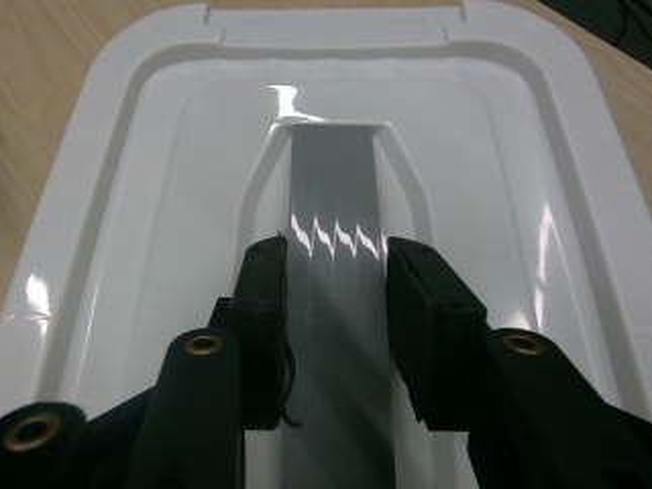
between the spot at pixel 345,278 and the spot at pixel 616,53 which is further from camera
the spot at pixel 616,53
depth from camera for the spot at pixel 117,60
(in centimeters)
17 cm
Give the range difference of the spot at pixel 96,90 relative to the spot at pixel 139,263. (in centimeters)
2 cm
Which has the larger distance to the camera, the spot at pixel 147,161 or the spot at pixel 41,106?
the spot at pixel 41,106
